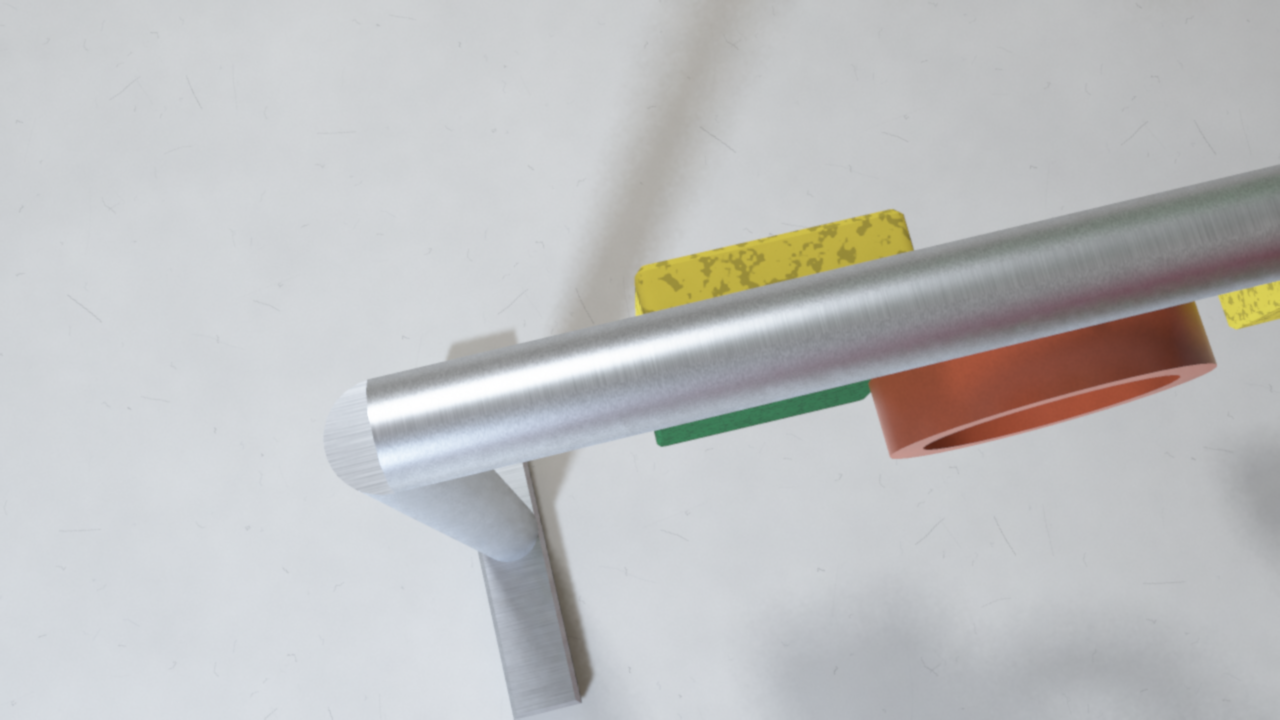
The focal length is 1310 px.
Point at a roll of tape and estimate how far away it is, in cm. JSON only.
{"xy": [1039, 380], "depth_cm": 34.4}
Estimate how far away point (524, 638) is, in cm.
57.2
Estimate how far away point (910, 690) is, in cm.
57.9
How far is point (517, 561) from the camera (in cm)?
57.9
